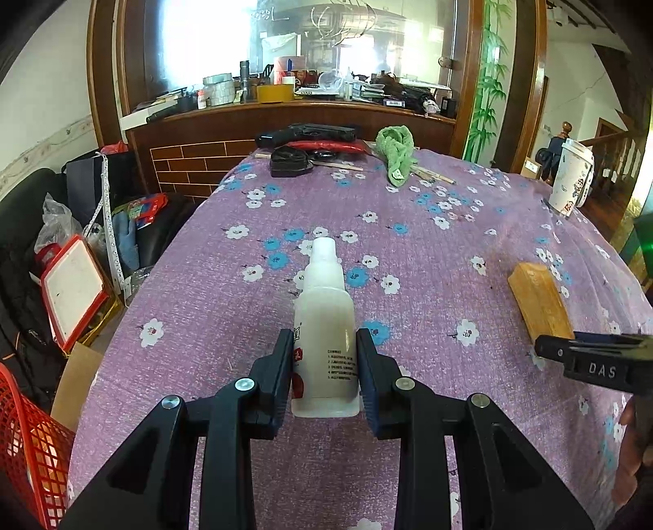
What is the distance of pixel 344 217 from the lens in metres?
0.283

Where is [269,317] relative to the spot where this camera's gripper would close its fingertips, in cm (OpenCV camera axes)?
(-4.1, -0.1, 5.0)

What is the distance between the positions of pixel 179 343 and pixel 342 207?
233 millimetres

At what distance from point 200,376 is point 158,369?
0.116ft

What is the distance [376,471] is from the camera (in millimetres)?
105

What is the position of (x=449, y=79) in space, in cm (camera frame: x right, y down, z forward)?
(40.5, -62.4, 55.8)

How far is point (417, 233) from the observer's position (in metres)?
0.268

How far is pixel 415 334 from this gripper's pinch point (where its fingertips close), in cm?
8.1

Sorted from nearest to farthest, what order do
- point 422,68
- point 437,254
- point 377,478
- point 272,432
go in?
point 272,432
point 377,478
point 437,254
point 422,68

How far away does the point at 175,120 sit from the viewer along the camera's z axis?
62.2 centimetres

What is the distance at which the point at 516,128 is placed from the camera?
0.566 meters

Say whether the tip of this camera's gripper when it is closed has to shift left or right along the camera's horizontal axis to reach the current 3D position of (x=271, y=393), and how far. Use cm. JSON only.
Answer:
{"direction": "left", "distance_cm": 1.7}

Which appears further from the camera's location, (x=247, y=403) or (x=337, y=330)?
(x=337, y=330)

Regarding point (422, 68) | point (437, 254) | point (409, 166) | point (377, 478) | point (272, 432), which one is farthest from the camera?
point (422, 68)

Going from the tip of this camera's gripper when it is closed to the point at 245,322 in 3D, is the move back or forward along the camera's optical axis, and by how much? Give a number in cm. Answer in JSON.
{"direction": "forward", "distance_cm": 4.5}

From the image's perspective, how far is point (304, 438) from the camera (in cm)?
12.0

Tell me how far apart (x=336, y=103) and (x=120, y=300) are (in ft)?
2.504

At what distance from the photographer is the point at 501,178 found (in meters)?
0.476

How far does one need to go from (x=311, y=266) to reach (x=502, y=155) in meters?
0.959

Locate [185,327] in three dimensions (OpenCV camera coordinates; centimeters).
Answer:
(-10.5, 4.3, 16.6)

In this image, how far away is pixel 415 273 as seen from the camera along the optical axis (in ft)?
0.726

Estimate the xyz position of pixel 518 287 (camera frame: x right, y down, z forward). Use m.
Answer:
(0.191, 0.016, 0.194)

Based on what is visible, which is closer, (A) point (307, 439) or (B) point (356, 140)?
(A) point (307, 439)

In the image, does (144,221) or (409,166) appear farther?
(144,221)

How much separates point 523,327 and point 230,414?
24.0 centimetres

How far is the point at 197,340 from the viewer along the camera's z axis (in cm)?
16.0

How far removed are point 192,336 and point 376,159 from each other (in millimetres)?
424
